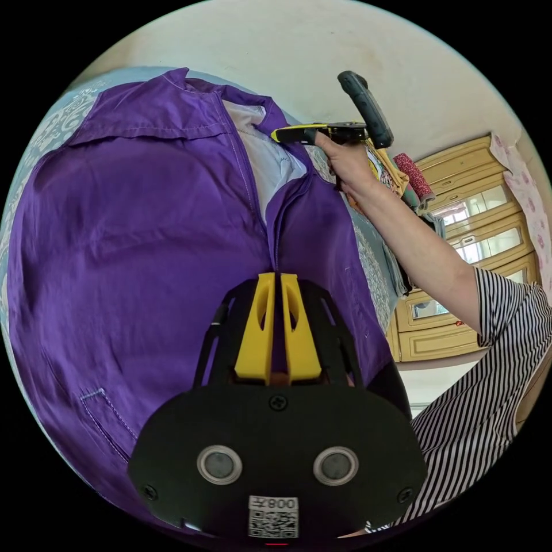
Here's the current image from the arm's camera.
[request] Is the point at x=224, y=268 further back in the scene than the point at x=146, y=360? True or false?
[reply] True
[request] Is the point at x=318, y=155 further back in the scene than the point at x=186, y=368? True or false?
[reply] True
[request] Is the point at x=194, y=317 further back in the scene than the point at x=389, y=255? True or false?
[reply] False
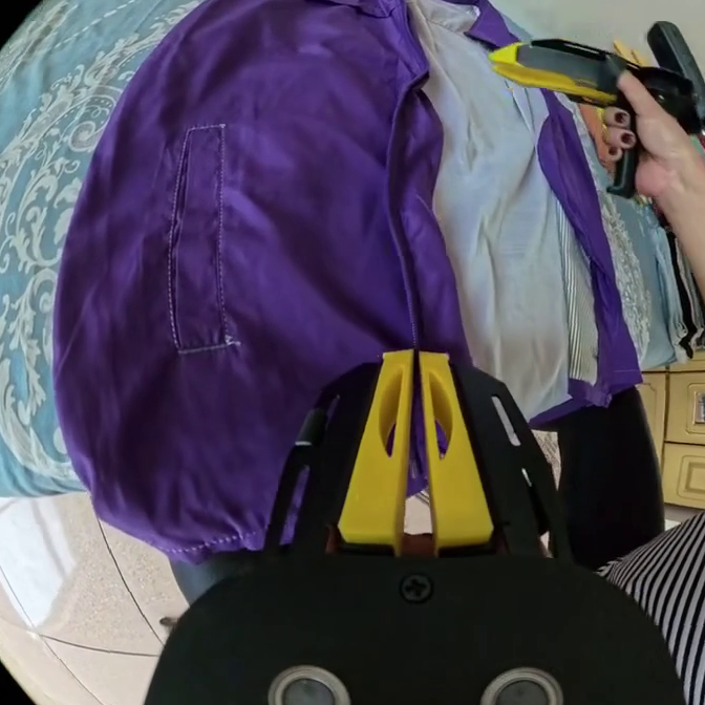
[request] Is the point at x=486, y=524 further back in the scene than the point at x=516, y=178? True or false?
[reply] False
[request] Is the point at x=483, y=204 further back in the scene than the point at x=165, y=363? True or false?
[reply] True
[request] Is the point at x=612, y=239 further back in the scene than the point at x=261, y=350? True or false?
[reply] True
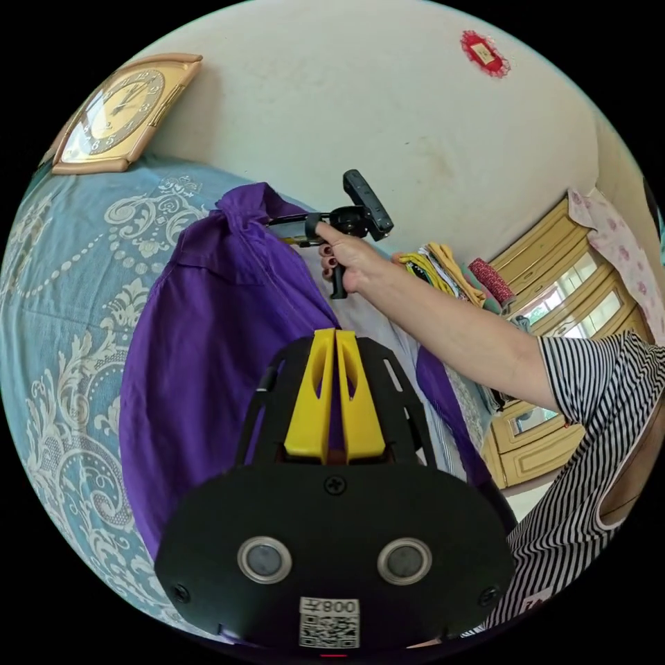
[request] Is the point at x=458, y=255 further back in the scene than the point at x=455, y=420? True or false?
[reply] True
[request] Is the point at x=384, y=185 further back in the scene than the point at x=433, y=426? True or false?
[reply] True
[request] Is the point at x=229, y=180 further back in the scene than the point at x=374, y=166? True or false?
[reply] False
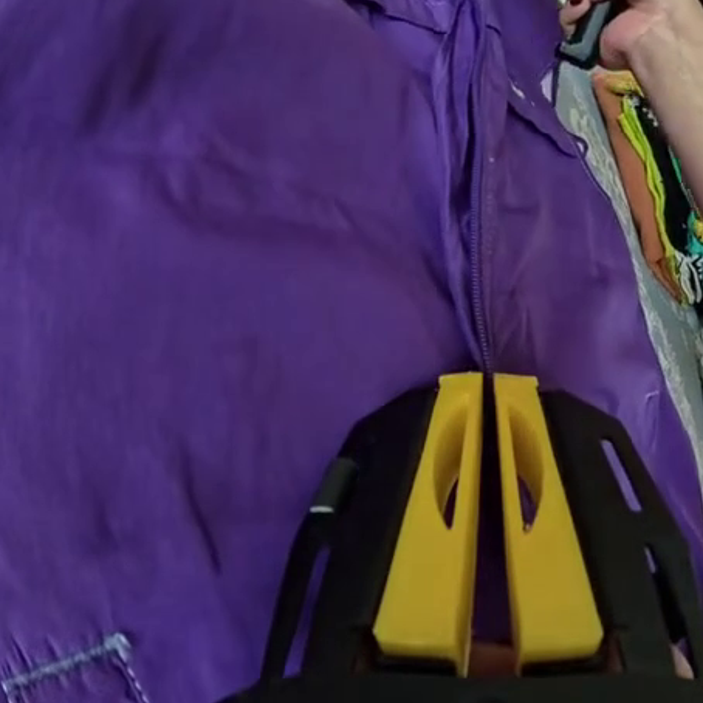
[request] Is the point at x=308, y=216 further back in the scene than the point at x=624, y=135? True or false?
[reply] False
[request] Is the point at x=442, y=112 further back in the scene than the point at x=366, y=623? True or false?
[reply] True
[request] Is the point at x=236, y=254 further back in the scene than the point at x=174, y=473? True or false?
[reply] True
